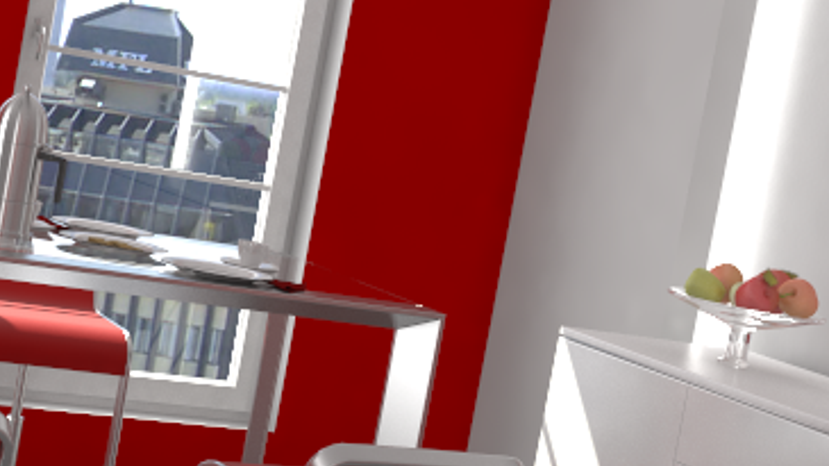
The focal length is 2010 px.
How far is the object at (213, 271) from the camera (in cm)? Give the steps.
Endpoints: (167, 258), (274, 276)
Real size ≈ 20.2 cm
Size in pixels = √((274 − 167)² + (276 − 258)²) = 109 px
Depth = focal length × real size ÷ size in pixels = 2010 × 20.2 ÷ 109 = 372.5 cm
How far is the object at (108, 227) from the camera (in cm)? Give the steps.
Endpoints: (54, 222), (151, 234)
Real size ≈ 20.5 cm
Size in pixels = √((151 − 54)² + (234 − 222)²) = 98 px
Depth = focal length × real size ÷ size in pixels = 2010 × 20.5 ÷ 98 = 420.5 cm
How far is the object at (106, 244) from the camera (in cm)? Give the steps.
Endpoints: (70, 243), (161, 251)
Real size ≈ 17.6 cm
Size in pixels = √((161 − 70)² + (251 − 243)²) = 91 px
Depth = focal length × real size ÷ size in pixels = 2010 × 17.6 ÷ 91 = 388.7 cm
